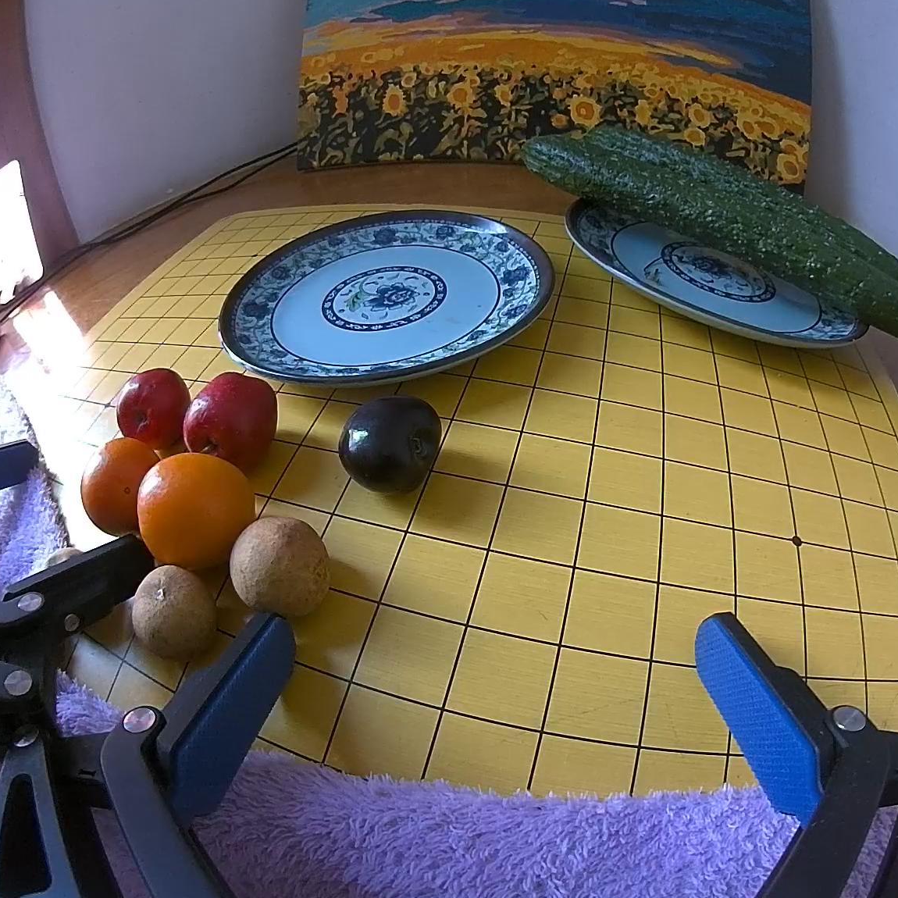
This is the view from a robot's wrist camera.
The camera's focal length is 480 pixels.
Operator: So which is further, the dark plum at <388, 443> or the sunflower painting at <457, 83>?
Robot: The sunflower painting
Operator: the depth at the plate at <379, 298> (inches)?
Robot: About 7.8 inches
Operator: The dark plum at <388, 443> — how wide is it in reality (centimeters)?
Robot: About 2.8 centimeters
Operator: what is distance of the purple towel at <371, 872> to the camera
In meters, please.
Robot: About 0.064 meters
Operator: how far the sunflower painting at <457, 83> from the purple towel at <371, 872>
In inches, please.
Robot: About 19.5 inches
